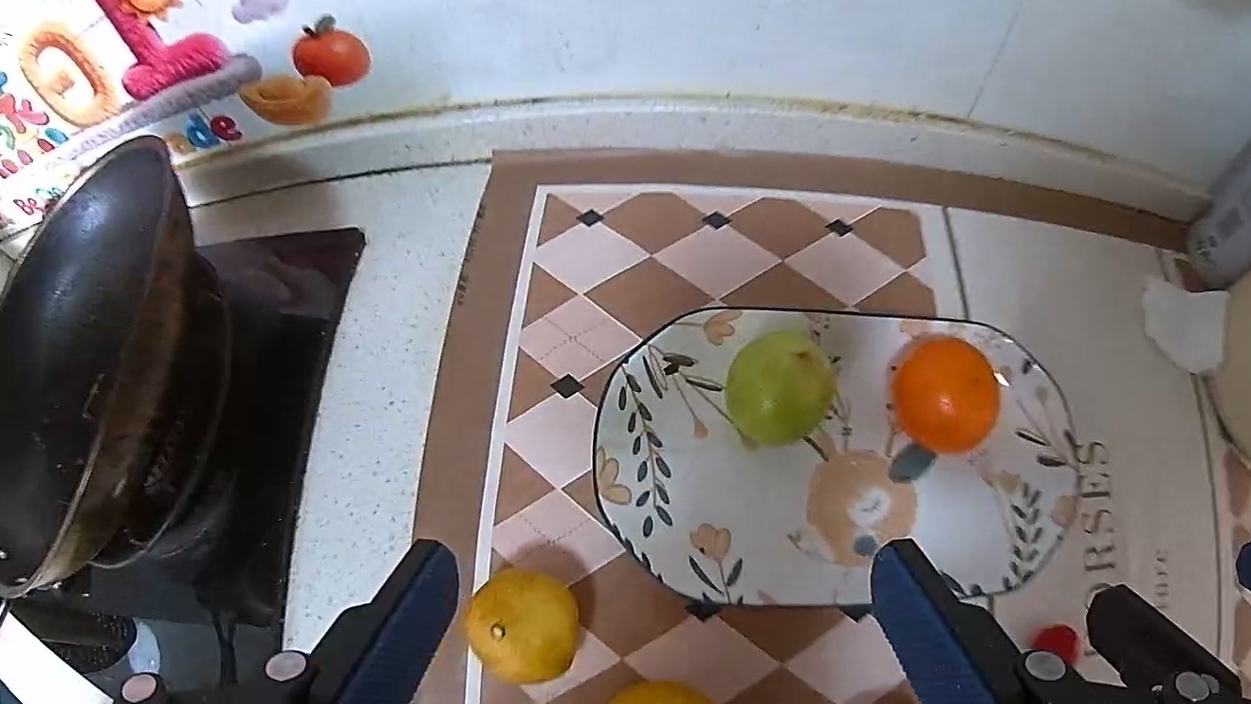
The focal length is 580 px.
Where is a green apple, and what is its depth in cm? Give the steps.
Position in the image: (781, 382)
Edge pixels: (734, 424), (823, 353)
Size in the image = √((823 - 734)² + (424 - 353)²) = 114 px
Actual size ≈ 5.4 cm
Depth = focal length · actual size / size in the image = 580 · 5.4 / 114 = 27.5 cm
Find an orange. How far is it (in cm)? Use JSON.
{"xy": [944, 391], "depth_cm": 26.7}
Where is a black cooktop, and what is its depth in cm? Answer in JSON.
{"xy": [191, 609], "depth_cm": 28.2}
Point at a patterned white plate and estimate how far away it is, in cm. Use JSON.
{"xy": [723, 519], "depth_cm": 29.6}
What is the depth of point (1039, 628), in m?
0.27
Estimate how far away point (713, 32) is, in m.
0.31
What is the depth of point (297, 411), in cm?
33.3
